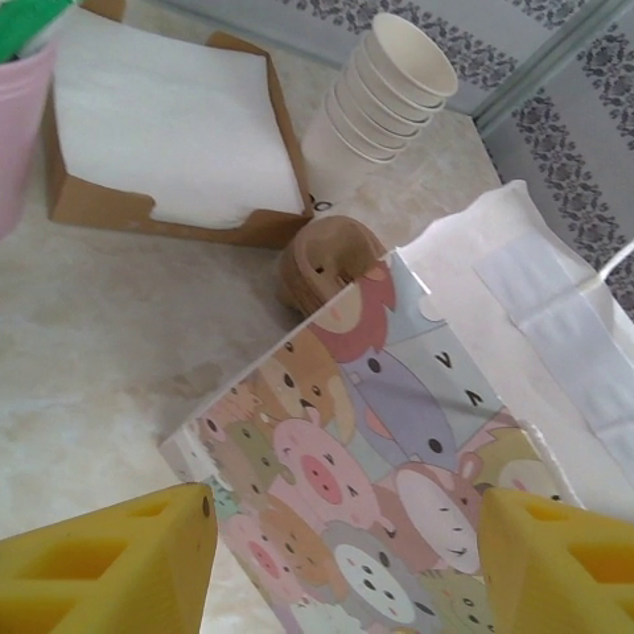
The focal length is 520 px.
Query: Camera view: the napkin box at 168,120 left or right of the gripper?
Result: Left.
Query: in gripper-cam coordinates, is the napkin box at 168,120 an up move or a down move?
Result: Up.
Query: Project the fingertip-to-napkin box at 168,120 vector onto the approach axis: how long is it?
Result: Around 0.394 metres.
